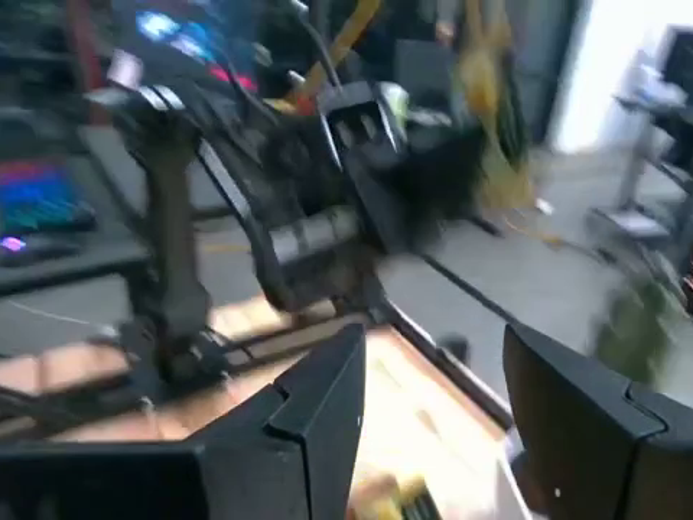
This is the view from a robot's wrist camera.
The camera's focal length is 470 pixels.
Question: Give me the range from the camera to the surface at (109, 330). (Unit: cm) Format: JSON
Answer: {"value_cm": 80.6}

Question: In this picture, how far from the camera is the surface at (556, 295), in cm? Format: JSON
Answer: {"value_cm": 274.5}

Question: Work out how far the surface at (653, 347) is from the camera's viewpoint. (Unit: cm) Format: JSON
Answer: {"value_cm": 31.2}

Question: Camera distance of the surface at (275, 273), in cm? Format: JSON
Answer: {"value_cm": 24.6}

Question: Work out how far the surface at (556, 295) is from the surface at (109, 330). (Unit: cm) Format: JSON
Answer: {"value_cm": 257.0}

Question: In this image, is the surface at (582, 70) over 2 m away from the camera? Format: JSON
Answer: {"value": true}

